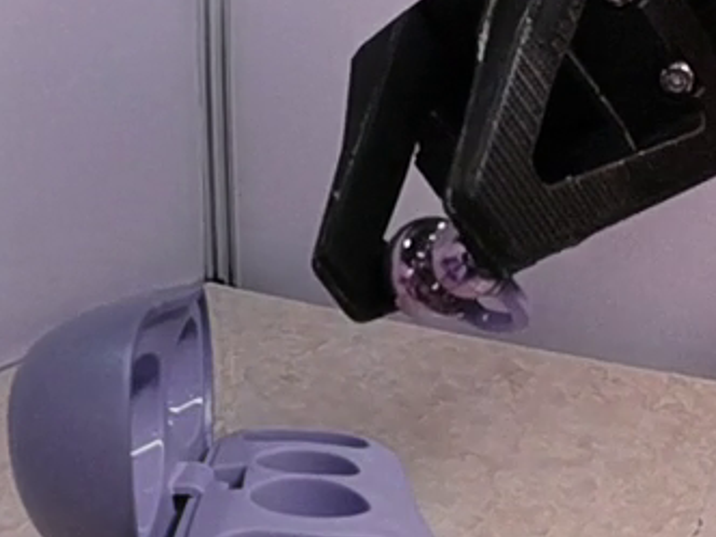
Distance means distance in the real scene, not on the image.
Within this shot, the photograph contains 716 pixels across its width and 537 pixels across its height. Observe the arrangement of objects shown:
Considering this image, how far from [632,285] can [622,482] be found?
30.7 cm

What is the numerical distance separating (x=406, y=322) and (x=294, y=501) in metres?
0.745

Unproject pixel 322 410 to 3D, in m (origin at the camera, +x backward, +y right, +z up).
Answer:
(-0.631, -0.029, -0.119)

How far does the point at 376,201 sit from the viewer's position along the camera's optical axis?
0.439ft

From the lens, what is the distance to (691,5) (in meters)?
0.145

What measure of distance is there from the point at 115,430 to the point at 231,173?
0.939m

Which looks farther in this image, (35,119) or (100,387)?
(35,119)

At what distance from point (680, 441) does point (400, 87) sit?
1.725 ft

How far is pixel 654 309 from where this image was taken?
30.46 inches

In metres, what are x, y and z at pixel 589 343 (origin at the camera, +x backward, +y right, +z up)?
(-0.818, 0.257, -0.084)

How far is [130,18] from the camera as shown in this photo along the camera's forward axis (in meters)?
0.797

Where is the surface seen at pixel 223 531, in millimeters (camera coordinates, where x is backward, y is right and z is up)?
(-68, -12, -25)

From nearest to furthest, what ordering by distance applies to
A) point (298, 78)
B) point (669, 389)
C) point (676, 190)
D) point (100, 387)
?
point (100, 387), point (676, 190), point (669, 389), point (298, 78)

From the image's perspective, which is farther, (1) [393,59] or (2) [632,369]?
(2) [632,369]

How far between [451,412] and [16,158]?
0.477 m

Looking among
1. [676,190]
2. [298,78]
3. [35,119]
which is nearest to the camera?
[676,190]

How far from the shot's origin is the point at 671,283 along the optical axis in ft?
2.492

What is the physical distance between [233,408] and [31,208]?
11.94 inches

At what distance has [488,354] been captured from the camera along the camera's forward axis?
0.746 meters

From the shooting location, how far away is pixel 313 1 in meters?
0.858

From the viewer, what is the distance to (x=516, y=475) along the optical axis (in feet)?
1.752

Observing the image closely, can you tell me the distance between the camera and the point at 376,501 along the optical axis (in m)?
0.082

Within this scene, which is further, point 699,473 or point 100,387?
point 699,473
